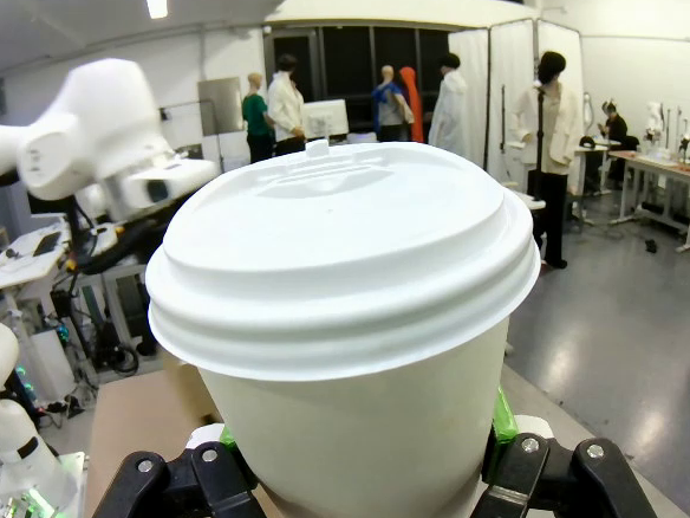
Question: how far is the surface at (297, 120) from the surface at (613, 7) in real life
(A) 499 cm (B) 1054 cm
Answer: (A) 499 cm

Question: From where this photo was taken, how far away is the surface at (599, 405)?
(A) 370 cm (B) 193 cm
Answer: (B) 193 cm

Question: Report the point-to-point distance between the surface at (503, 39) and the surface at (648, 445).
(A) 452 cm (B) 219 cm (C) 106 cm
Answer: (A) 452 cm

Question: Tell me the distance from the viewpoint to the surface at (648, 445).
(A) 159 cm (B) 278 cm
Answer: (A) 159 cm

Question: Tell which is farther away: the surface at (629, 335) or the surface at (503, 39).
(A) the surface at (503, 39) (B) the surface at (629, 335)
Answer: (A) the surface at (503, 39)

